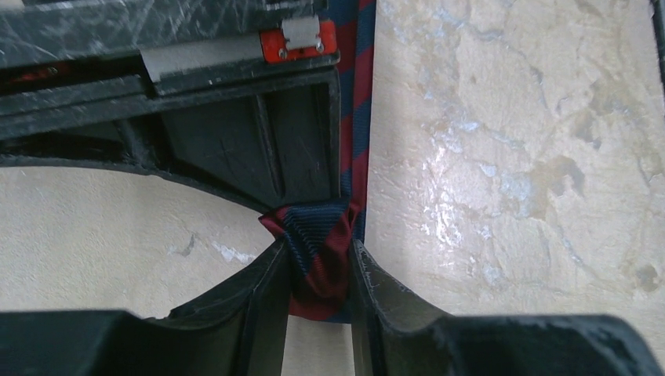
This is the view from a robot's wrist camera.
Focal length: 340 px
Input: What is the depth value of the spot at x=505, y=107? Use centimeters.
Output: 18.3
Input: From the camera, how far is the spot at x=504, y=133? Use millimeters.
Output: 181
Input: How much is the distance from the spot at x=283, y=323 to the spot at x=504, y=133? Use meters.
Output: 0.147
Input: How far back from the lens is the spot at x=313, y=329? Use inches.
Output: 6.4
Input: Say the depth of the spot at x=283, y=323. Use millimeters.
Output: 127
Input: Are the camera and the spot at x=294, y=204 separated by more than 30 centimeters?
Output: no
